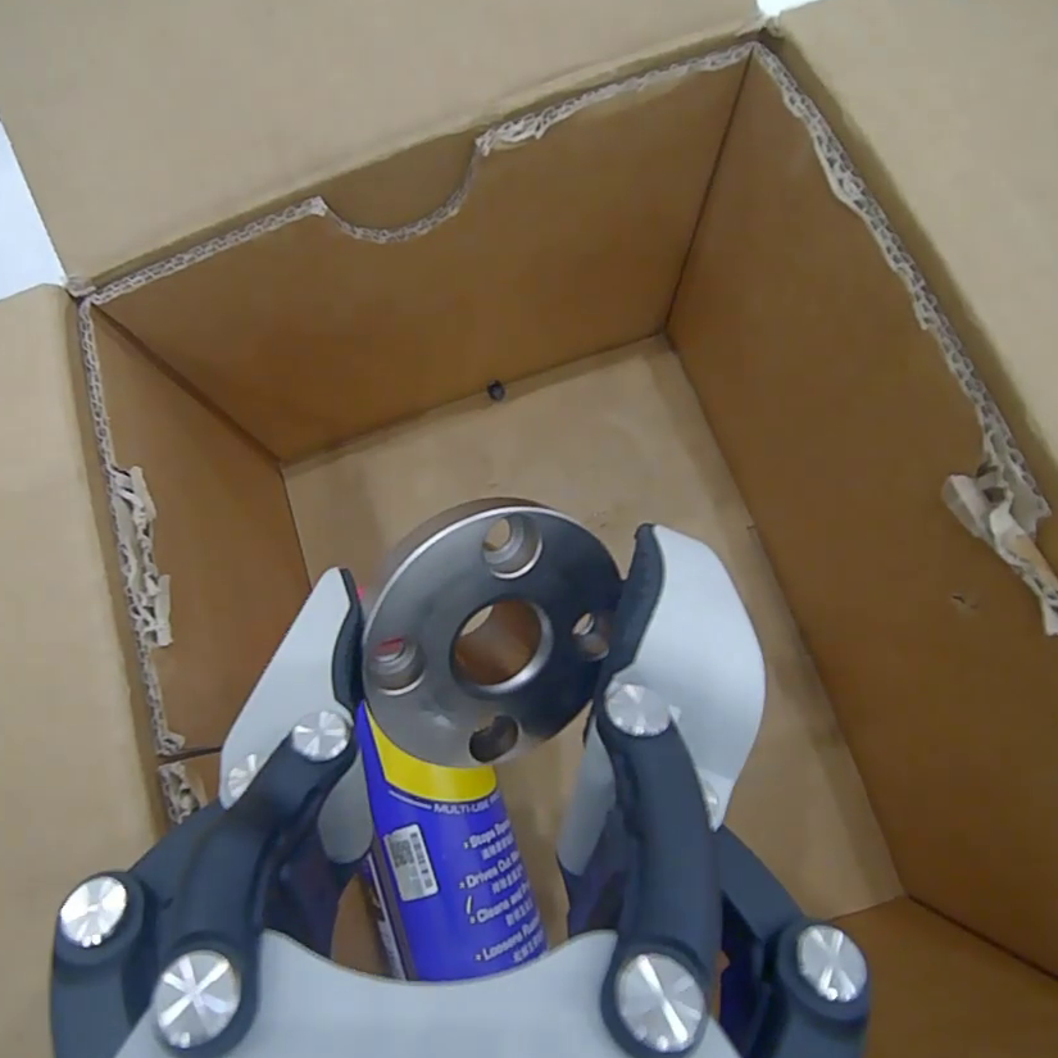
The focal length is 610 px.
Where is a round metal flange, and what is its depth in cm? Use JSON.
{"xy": [473, 594], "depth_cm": 11.6}
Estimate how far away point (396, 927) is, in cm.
22.9
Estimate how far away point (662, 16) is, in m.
0.17
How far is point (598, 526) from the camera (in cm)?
30.6
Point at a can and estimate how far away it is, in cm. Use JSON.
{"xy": [452, 899], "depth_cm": 22.5}
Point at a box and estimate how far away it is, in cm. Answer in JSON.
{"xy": [902, 293], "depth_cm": 15.5}
